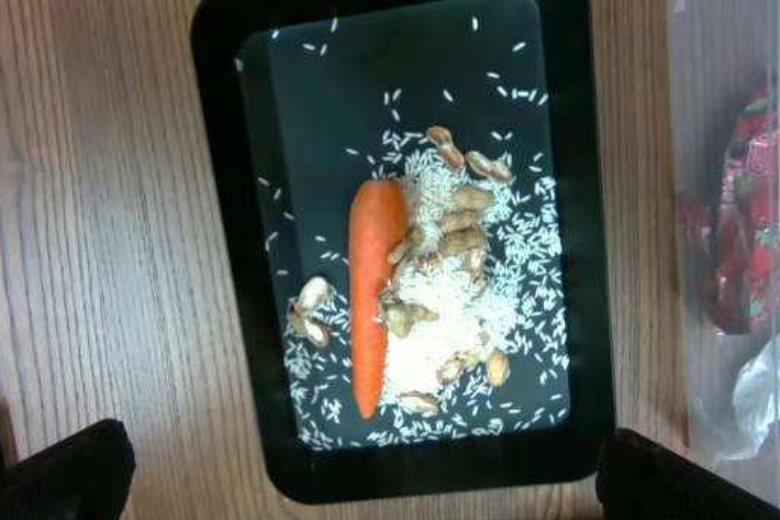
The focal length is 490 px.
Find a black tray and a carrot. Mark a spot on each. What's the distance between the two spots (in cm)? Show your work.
Black tray: pixel (544, 455), depth ≈ 29.0 cm
Carrot: pixel (380, 209), depth ≈ 25.4 cm
Difference in the image plane ≈ 17.1 cm
Depth difference = 29.0 - 25.4 = 3.6 cm
Total distance = √(difference in the image plane² + depth difference²) = √(17.1² + 3.6²) = 17.5 cm
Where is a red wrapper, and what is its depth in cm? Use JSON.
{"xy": [730, 228], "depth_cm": 24.1}
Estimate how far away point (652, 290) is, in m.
0.281
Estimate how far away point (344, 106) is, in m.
0.272
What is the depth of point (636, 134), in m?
0.268
